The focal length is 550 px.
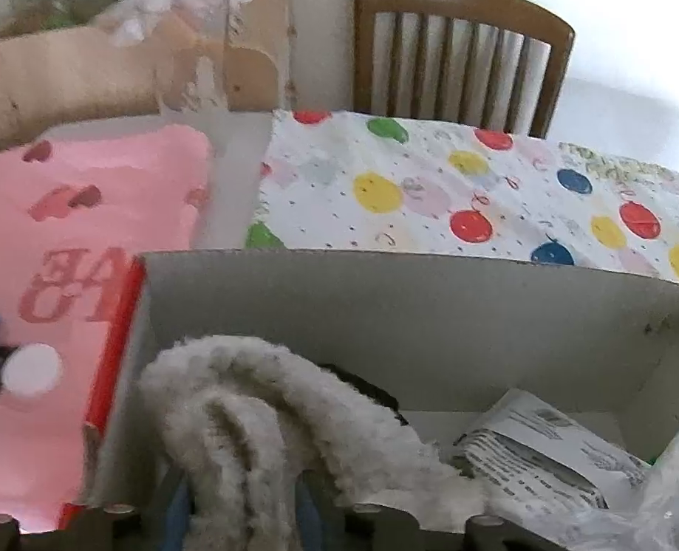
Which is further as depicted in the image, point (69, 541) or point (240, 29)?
point (240, 29)

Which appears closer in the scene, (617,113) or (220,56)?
(220,56)

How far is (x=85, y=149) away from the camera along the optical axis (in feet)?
1.39

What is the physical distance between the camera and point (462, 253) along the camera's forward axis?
40.8 centimetres

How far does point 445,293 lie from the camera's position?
0.24 metres

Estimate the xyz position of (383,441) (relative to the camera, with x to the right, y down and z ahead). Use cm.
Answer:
(1.4, 4.9, 16.1)

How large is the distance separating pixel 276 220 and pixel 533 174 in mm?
258

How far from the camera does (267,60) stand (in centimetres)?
52.8

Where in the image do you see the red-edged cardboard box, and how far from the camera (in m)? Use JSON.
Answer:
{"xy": [397, 294], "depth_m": 0.245}

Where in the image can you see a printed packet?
(537, 442)

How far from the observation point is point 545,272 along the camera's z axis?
239 mm

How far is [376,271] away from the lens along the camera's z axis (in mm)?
237

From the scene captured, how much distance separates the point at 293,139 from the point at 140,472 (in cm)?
36.6

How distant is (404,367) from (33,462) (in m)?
0.19

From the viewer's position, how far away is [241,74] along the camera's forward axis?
0.53 meters

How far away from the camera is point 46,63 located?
494 millimetres

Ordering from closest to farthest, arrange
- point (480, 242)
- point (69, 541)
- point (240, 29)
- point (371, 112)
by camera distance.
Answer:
point (69, 541) → point (480, 242) → point (240, 29) → point (371, 112)

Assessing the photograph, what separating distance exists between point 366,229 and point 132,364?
0.25m

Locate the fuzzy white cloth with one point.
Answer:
[249, 419]

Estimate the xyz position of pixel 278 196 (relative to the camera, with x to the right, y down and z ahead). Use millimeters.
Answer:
(-46, -63, 432)
